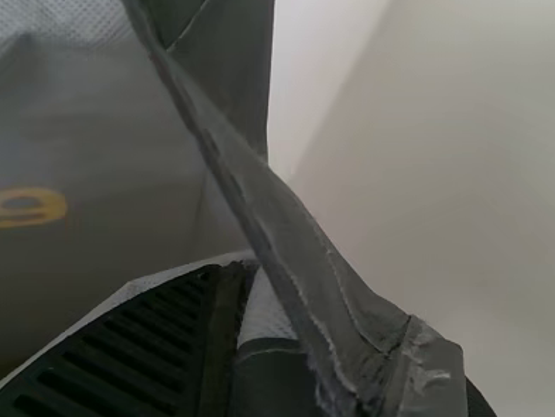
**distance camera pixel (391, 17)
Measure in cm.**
Estimated at 36.7 cm.

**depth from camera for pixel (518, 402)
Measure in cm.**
Roughly 27.0 cm.

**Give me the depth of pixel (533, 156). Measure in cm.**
The camera is 25.7 cm from pixel (533, 156).

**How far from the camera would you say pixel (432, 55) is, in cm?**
Close to 32.6 cm.

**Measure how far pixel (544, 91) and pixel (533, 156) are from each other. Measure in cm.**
Close to 2.9 cm.

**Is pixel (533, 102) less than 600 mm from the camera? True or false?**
true

